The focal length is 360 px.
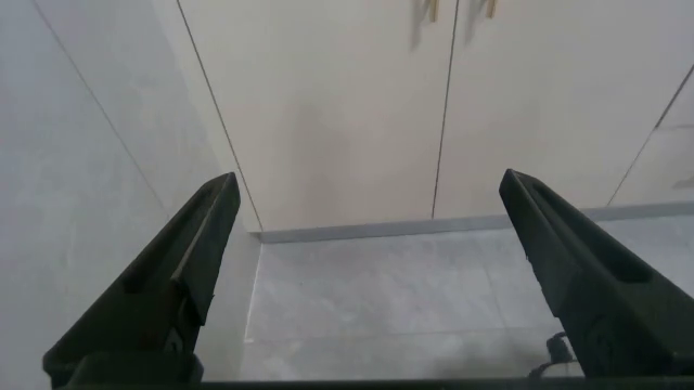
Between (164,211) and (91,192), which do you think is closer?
(91,192)

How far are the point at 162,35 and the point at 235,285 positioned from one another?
459mm

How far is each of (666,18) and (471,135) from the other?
0.303 m

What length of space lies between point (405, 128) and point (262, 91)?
0.788ft

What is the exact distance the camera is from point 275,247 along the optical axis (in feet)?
2.818

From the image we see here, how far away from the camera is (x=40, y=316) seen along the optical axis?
294mm

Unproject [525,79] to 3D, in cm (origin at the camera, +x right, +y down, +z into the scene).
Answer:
(28.1, -18.6, 55.2)

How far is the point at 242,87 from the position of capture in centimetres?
54.9

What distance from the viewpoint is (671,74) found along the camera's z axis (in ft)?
1.845

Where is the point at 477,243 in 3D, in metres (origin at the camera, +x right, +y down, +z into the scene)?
(0.312, 0.107, 0.839)

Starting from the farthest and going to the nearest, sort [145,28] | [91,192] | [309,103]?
[309,103]
[145,28]
[91,192]

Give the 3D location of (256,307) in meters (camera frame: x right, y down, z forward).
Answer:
(-0.192, 0.234, 0.761)

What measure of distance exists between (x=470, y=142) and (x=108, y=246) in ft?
1.825

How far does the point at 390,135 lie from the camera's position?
0.614 metres

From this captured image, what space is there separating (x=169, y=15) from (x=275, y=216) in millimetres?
401

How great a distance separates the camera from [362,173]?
0.670 meters

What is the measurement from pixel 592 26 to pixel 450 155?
0.274 meters

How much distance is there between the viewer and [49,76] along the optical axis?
12.29 inches

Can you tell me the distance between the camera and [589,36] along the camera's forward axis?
1.679 feet

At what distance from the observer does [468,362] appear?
671 mm

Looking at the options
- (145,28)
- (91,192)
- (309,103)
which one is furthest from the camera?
(309,103)

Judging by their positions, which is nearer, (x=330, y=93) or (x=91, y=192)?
(x=91, y=192)
